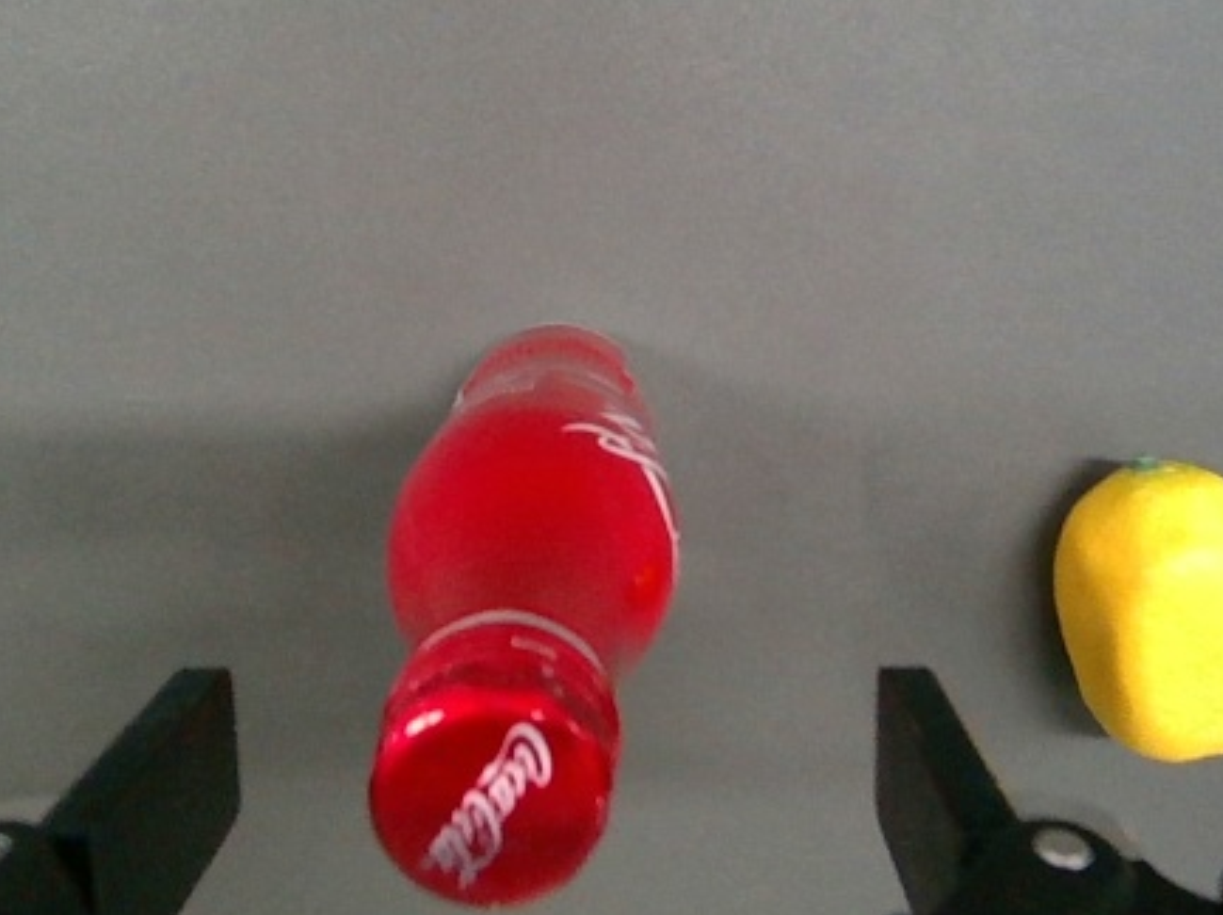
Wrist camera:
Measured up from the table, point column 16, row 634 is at zero inches.
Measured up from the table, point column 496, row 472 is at five inches.
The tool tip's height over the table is six inches.
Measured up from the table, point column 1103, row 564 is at one inch.
